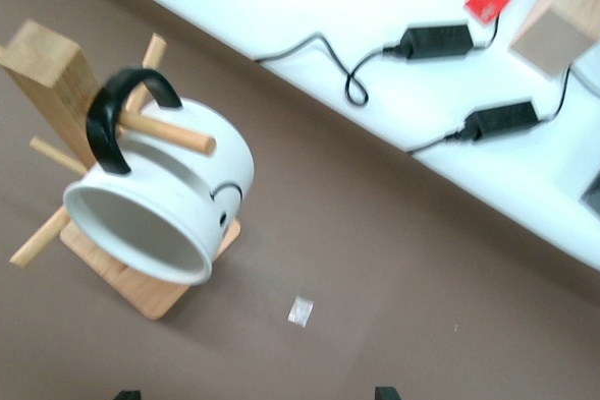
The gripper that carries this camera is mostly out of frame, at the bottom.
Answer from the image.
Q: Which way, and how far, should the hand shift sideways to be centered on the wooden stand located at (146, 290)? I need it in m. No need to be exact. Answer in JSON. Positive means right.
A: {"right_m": -0.16}
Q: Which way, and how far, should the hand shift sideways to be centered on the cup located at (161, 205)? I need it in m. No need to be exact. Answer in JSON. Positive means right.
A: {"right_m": -0.05}
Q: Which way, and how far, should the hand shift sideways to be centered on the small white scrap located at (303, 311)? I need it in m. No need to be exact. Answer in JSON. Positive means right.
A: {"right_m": 0.03}
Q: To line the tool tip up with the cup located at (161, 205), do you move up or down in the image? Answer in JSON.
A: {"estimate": "up"}
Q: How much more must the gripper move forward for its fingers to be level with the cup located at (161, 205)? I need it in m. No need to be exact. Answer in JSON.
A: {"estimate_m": 0.05}
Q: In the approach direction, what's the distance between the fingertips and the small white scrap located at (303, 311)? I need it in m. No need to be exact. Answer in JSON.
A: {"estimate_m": 0.34}
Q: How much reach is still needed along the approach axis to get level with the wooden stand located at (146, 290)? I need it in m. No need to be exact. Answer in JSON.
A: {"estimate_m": 0.31}
